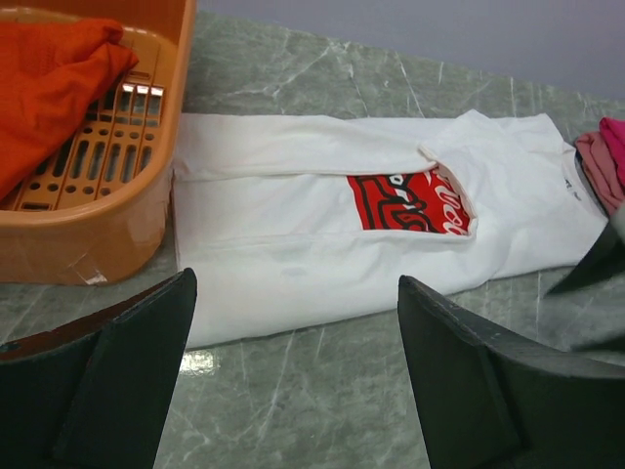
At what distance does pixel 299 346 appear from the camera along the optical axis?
38.4 cm

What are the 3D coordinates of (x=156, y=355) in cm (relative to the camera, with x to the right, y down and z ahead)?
(-4.6, 3.5, 11.2)

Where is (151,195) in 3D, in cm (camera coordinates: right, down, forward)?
(-11.2, -2.9, 26.8)

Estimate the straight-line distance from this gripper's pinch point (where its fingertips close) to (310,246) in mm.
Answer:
284

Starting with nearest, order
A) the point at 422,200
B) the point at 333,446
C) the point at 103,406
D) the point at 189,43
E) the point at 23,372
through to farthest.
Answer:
the point at 23,372 < the point at 103,406 < the point at 189,43 < the point at 333,446 < the point at 422,200

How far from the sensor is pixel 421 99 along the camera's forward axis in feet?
2.022

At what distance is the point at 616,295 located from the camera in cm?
53.0

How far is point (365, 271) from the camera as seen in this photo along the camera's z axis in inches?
17.09

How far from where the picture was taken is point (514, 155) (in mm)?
603

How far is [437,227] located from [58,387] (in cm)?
47.6

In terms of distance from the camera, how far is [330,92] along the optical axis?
0.568m

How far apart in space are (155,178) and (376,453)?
12.28 inches

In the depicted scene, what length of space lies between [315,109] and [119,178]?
281mm

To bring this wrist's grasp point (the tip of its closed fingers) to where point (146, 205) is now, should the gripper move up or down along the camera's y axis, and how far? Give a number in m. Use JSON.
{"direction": "up", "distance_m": 0.040}

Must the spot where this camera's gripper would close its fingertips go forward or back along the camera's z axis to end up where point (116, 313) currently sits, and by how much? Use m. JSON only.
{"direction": "back", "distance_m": 0.049}

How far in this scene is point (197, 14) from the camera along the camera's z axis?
22.55 inches

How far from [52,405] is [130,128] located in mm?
421

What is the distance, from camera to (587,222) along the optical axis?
0.568 meters

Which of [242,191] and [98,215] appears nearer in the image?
[98,215]

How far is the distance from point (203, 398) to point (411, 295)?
0.278 m

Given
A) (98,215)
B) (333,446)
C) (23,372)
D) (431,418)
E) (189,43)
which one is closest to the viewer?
(23,372)

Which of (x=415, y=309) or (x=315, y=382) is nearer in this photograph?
(x=415, y=309)

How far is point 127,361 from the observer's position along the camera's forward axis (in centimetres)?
9.5

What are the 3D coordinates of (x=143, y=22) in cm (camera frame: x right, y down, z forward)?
(-21.5, -27.4, 48.3)

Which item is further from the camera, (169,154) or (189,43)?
(189,43)

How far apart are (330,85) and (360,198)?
8.08 inches

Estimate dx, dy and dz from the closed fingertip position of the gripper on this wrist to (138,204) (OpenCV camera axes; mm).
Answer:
(-108, -39, 102)
